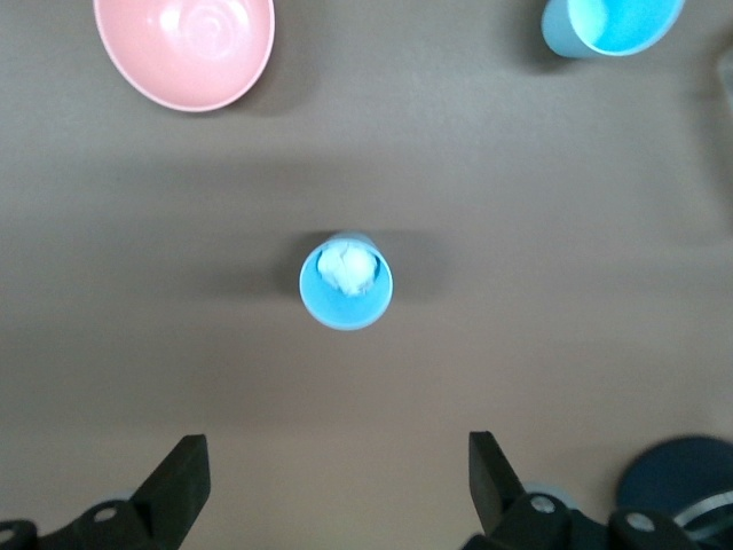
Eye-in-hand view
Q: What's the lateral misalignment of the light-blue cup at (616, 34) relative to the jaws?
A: Right 21.1 cm
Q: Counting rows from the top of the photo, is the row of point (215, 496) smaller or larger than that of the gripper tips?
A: Larger
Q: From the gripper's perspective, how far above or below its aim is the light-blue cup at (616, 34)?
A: Up 23.0 cm
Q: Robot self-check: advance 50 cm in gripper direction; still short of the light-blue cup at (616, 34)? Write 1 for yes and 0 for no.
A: 0
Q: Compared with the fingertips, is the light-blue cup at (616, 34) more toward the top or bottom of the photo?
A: Top
